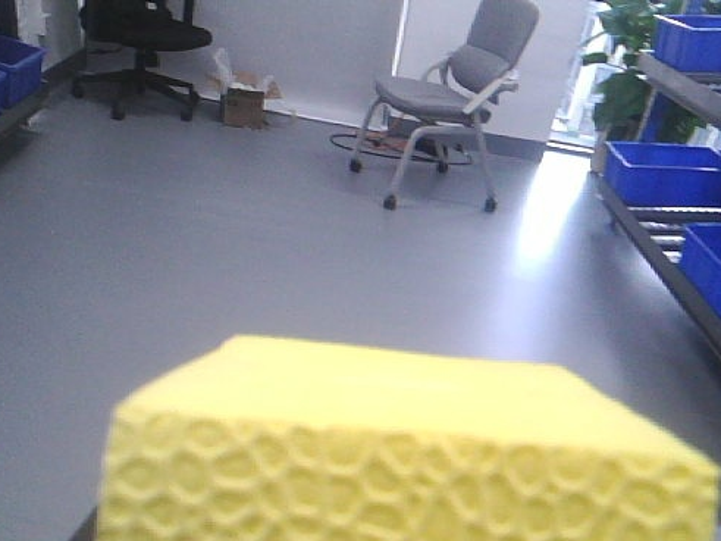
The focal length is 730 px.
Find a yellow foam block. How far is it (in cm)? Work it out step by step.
Position in the image: (401, 529)
Edge pixels: (97, 520), (715, 520)
Apparent span = 715 - 97 = 618 px
Real span: about 5.9 cm
Distance from the camera = focal length * real span / apparent span = 730 * 5.9 / 618 = 7.0 cm
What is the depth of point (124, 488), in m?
0.07
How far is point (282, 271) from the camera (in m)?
2.48
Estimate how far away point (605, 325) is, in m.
2.53
